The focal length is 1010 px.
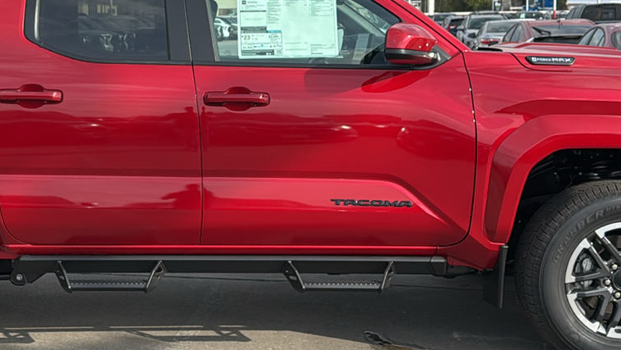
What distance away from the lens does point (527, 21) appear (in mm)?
21388

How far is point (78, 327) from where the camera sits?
528cm

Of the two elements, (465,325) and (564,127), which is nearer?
(564,127)

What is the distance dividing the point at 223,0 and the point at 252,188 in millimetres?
881

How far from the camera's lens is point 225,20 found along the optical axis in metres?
4.61

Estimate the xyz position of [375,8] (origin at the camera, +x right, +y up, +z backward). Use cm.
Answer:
(29, 77, -470)

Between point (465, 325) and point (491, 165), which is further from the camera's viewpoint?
point (465, 325)

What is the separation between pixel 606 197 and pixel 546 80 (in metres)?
0.59

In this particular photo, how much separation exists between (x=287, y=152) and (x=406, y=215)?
2.00 ft

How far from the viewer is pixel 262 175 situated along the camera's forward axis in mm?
4528

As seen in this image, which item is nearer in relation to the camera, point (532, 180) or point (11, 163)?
point (11, 163)

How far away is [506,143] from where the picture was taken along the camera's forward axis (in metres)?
4.64

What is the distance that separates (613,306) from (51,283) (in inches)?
128

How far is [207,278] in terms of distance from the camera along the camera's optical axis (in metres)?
6.43

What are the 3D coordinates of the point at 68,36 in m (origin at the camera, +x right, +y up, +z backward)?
(-1.10, 0.63, -4.49)

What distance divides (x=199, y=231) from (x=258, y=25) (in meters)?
0.98

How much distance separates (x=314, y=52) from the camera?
464 centimetres

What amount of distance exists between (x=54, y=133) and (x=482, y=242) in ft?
6.56

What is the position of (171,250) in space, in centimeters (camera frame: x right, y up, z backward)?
(-64, -35, -463)

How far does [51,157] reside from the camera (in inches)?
172

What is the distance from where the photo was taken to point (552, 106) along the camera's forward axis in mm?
4657
